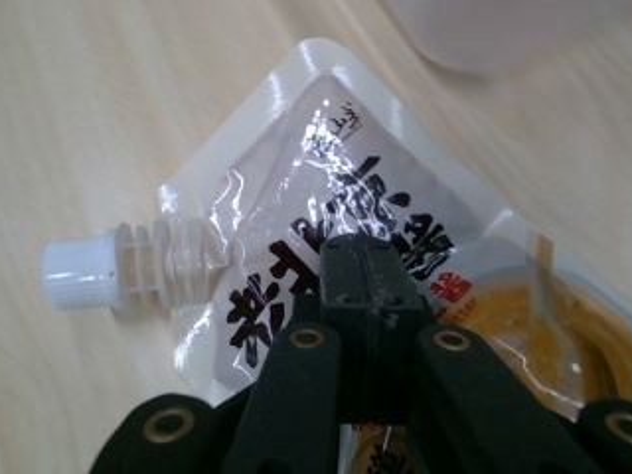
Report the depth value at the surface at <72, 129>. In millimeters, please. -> about 135 mm
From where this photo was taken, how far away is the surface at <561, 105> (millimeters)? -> about 130 mm
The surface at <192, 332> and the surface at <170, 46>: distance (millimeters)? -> about 99 mm
